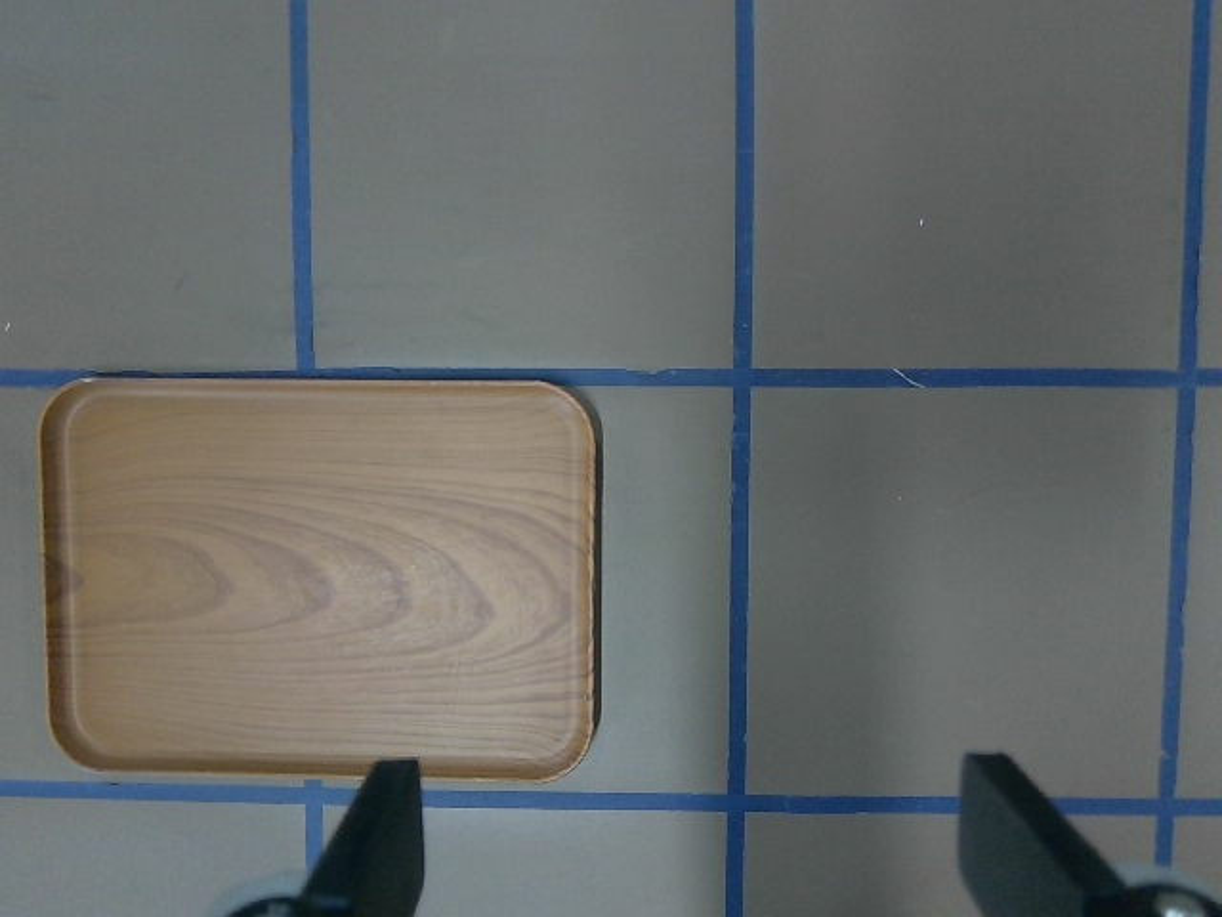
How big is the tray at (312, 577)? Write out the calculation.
Actual size ~ 31.2 cm
Edges: (46, 579), (592, 579)
Apparent size = 592 - 46 = 546 px
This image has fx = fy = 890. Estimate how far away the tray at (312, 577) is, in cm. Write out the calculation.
Depth = focal length * actual size / apparent size = 890 * 31.2 / 546 = 50.9 cm
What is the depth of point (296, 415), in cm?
49.8
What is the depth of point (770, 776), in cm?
50.5
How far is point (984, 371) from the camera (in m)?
0.488
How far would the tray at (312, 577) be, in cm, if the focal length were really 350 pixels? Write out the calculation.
Depth = focal length * actual size / apparent size = 350 * 31.2 / 546 = 20.0 cm
